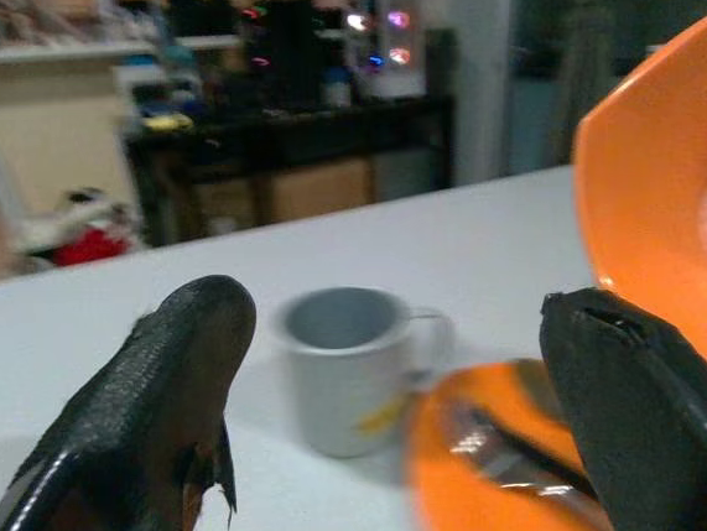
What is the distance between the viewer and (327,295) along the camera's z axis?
33.4 centimetres

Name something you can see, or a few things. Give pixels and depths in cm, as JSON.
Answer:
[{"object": "mug", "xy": [339, 362], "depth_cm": 28.2}]

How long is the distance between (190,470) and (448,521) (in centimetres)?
22.2

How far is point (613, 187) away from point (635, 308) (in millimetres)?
167

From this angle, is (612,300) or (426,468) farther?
(426,468)

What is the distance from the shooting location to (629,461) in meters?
0.072

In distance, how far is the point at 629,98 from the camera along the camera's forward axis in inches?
8.56

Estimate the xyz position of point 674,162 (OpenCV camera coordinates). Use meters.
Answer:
(0.147, -0.047, 0.228)

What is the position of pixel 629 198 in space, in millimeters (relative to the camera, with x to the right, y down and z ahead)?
(125, -30, 226)

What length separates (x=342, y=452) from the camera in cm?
30.6

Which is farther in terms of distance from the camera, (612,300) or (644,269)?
(644,269)

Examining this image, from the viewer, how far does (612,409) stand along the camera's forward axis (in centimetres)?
7.6

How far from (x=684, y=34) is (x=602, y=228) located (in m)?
0.089

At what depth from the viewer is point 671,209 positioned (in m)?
0.230

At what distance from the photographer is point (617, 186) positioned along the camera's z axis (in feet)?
0.736

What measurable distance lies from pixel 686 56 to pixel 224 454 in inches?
9.35

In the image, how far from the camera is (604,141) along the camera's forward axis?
0.723 feet

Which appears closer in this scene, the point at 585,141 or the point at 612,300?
the point at 612,300
